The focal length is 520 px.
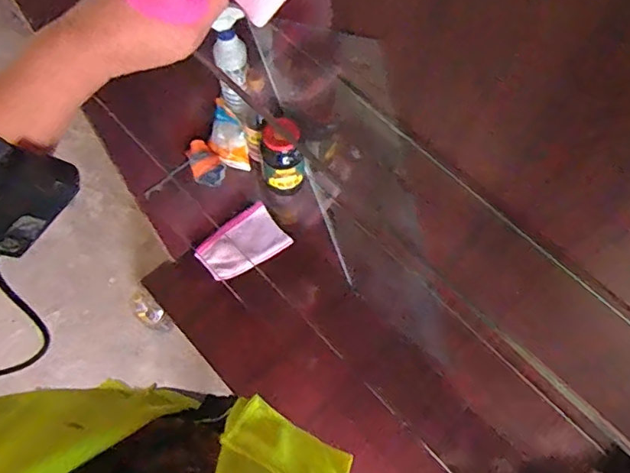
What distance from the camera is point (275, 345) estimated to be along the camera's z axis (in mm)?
1327

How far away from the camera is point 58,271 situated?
230.8cm

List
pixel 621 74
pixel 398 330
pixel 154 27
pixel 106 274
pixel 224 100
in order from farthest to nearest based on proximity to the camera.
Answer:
pixel 106 274 → pixel 398 330 → pixel 224 100 → pixel 621 74 → pixel 154 27

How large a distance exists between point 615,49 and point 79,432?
986mm

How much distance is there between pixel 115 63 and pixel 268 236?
3.864 feet

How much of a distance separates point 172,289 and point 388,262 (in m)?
0.598

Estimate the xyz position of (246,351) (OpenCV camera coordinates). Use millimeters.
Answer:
(-178, 299, 1342)

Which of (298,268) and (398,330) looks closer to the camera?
(398,330)

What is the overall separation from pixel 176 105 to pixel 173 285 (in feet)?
1.880

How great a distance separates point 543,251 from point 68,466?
2.632 feet

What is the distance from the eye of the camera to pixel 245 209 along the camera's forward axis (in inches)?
57.58

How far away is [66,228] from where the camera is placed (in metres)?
2.375

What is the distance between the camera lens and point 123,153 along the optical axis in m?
1.022

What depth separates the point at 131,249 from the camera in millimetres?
2220

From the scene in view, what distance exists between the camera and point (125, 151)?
1.019m

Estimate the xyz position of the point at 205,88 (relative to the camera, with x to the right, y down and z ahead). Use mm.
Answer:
(-218, -295, 1027)

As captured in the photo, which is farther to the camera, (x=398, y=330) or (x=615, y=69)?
(x=398, y=330)

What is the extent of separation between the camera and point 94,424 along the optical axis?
268mm

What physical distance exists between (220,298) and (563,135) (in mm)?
918

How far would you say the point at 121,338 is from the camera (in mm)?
2039

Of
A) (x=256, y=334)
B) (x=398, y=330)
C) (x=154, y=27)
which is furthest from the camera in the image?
(x=256, y=334)

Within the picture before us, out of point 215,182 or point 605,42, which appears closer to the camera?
point 605,42

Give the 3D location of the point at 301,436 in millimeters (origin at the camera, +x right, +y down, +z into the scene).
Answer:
(-9, 128, 329)
